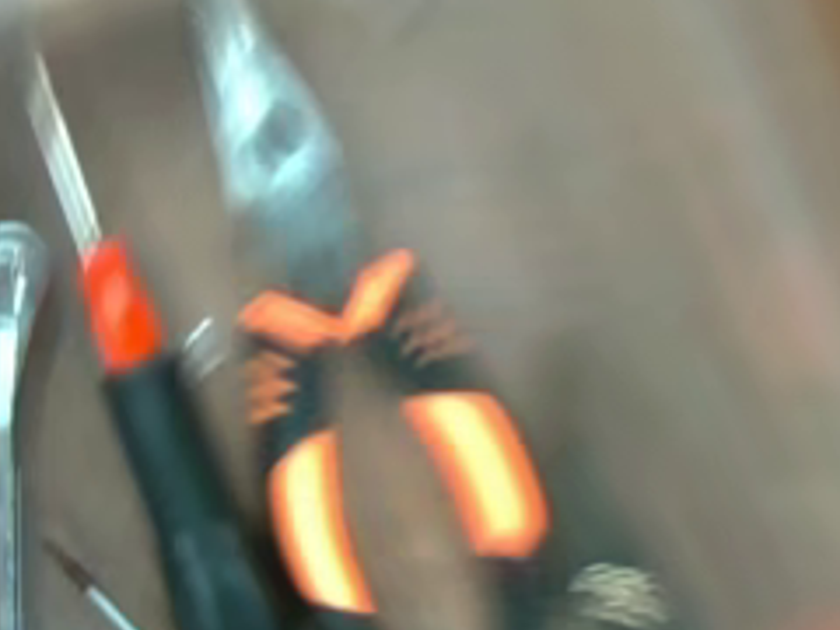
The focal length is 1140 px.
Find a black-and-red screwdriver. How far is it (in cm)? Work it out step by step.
Pixel: (211, 568)
Edge pixels: (113, 418), (191, 389)
Size in pixels = √((191 - 113)² + (418 - 389)²) = 83 px
Real size ≈ 1.7 cm
Distance from the camera = focal length × real size / size in pixels = 1140 × 1.7 / 83 = 23.3 cm
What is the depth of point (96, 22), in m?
0.23
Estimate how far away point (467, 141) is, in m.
0.25
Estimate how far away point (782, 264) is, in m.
0.26
